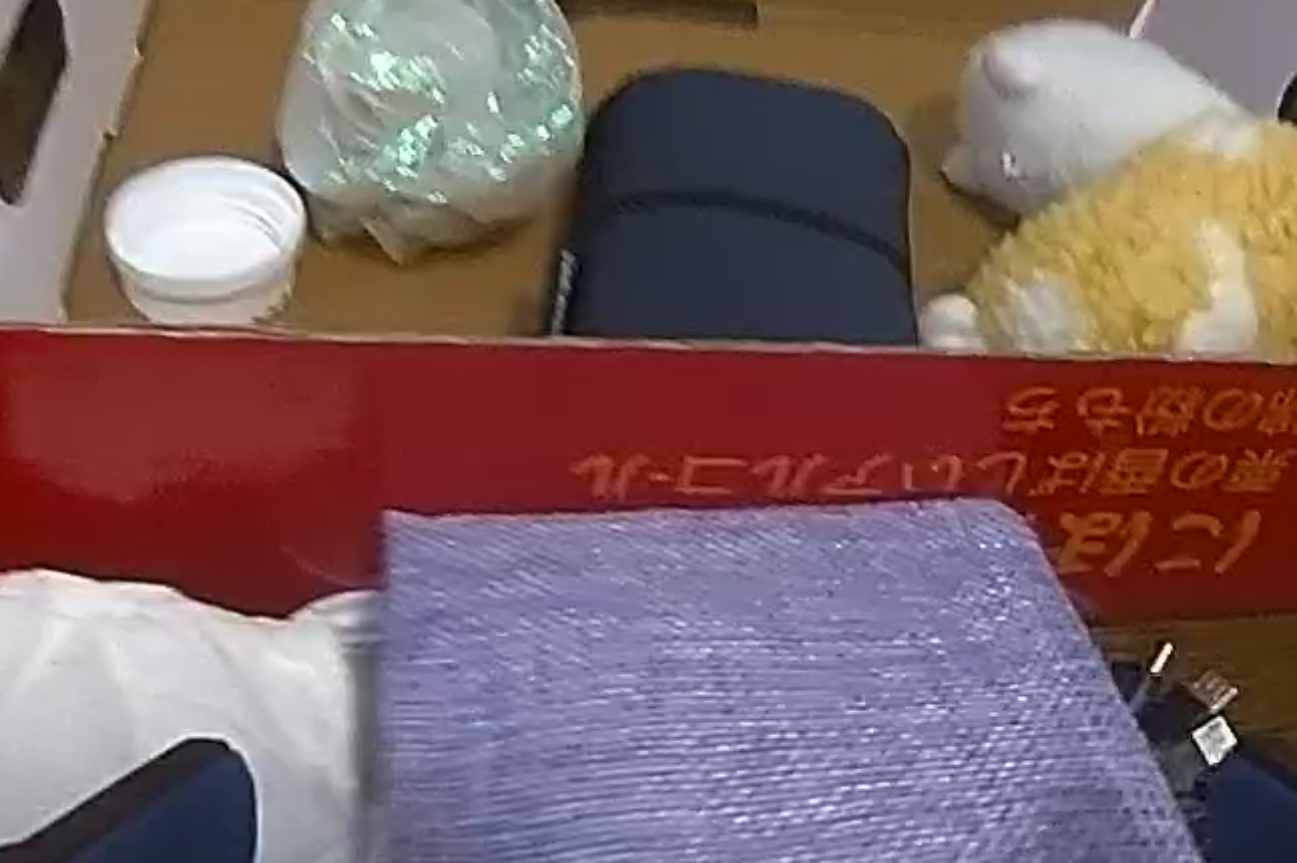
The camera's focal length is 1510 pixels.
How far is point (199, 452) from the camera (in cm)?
20.5
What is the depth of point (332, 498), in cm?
21.6
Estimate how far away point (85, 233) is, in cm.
30.2
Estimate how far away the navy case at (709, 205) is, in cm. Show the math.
True size ≈ 7.1 cm
Endpoints: (570, 202), (909, 211)
Size in the image = √((909 − 570)² + (211 − 202)²) = 339 px
Depth = focal length × true size / size in the image = 1510 × 7.1 / 339 = 31.6 cm
